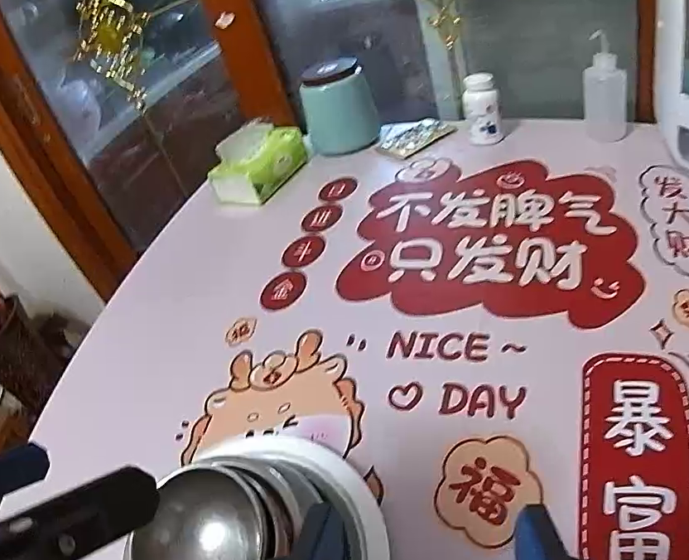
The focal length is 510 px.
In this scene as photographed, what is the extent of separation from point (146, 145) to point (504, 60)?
2.701 feet

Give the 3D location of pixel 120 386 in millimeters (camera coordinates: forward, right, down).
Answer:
(559, -273, 114)

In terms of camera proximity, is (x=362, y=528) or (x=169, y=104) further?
(x=169, y=104)

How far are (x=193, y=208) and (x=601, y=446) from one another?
0.717 m

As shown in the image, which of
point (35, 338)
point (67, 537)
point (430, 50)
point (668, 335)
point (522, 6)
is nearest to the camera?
point (67, 537)

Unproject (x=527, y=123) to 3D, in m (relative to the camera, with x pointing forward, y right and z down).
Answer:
(0.735, 0.273, -0.256)

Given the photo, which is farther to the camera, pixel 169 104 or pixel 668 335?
pixel 169 104

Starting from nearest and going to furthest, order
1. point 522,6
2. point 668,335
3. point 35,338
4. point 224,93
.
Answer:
point 668,335 → point 522,6 → point 224,93 → point 35,338

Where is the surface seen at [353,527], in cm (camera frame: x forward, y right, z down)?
(33.1, 0.3, 17.5)

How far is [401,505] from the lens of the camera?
349 mm

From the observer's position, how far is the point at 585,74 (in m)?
0.611

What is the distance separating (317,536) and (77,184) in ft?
4.635

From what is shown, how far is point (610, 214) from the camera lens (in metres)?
0.526

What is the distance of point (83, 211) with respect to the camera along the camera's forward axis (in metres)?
1.326

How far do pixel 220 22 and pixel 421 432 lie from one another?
0.771 meters

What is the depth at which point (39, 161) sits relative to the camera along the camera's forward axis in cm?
118.0

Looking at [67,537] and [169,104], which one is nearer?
[67,537]

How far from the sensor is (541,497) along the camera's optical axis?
0.318 meters

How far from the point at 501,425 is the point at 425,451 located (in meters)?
0.065

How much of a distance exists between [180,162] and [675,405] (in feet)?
3.658

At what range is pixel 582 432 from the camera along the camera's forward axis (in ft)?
1.133

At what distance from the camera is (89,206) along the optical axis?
1.302 metres

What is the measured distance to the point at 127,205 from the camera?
51.44 inches
